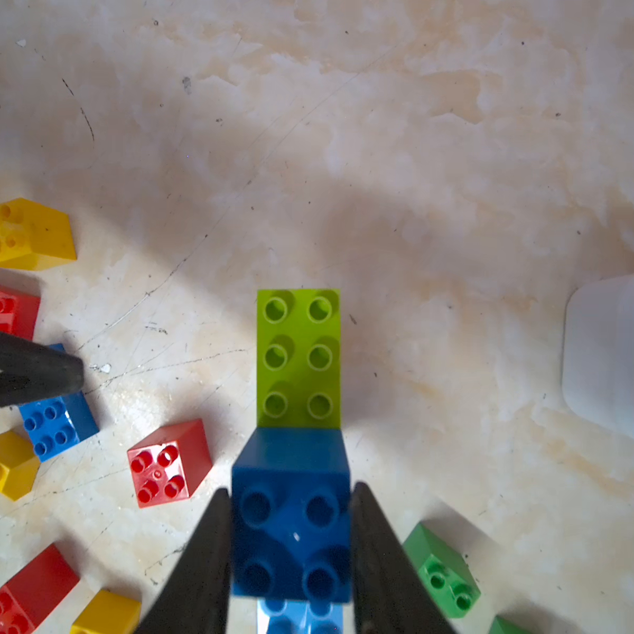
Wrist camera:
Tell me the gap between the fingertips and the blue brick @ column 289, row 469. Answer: 14 mm from the fingertips.
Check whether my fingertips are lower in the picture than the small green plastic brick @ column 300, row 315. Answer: Yes.
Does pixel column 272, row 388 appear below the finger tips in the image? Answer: No.
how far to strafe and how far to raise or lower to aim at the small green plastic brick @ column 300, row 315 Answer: 6 mm to the right and 28 mm up in the gripper's own frame.
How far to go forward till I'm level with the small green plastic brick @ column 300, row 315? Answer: Close to 54 mm.
